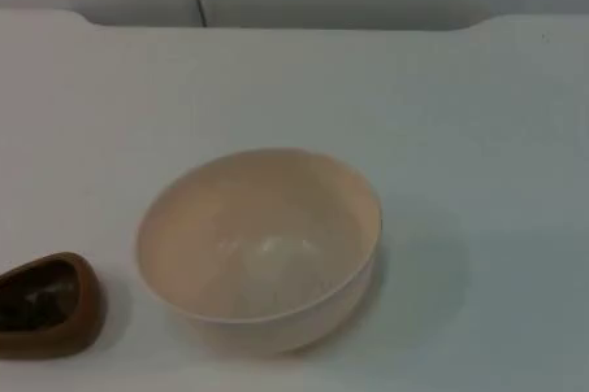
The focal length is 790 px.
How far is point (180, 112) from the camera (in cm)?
66.1
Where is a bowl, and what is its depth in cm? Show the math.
Pixel: (260, 239)
Opposite edges: (160, 196), (368, 282)
Apparent size = √((368 − 160)² + (282 − 196)²) = 225 px
Physical size ≈ 14.0 cm
Depth = focal length × physical size / apparent size = 790 × 14.0 / 225 = 49.2 cm
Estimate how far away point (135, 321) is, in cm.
51.5
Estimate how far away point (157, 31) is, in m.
0.746
